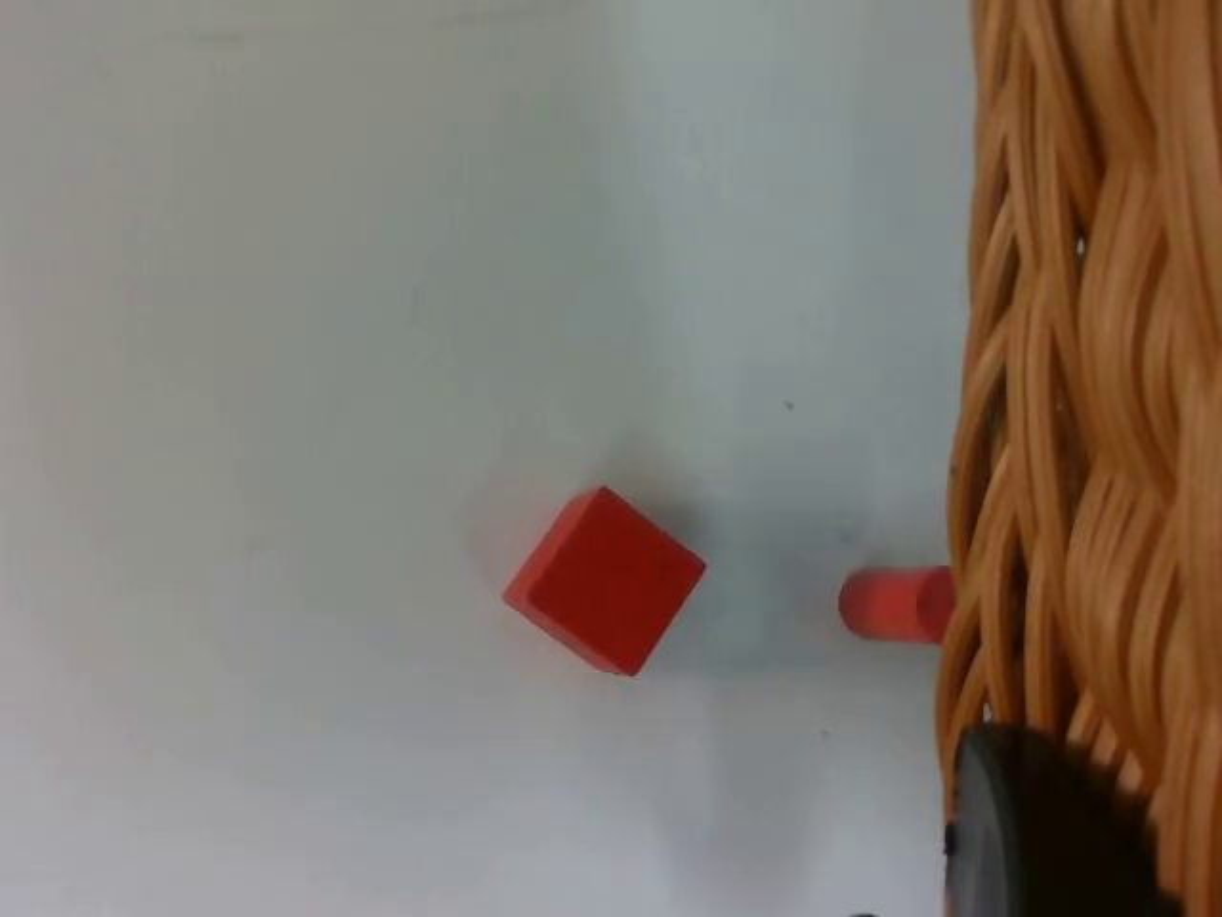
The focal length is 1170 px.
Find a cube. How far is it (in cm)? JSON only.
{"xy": [606, 579], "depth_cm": 39.8}
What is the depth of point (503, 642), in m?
0.438
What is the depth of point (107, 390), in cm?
41.0
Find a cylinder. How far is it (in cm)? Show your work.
Location: (898, 604)
Edge pixels: (896, 568), (896, 640)
Apparent size = 640 - 568 = 72 px
True size ≈ 2.7 cm
Depth = focal length * true size / apparent size = 1170 * 2.7 / 72 = 43.9 cm
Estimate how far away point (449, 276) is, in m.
0.447
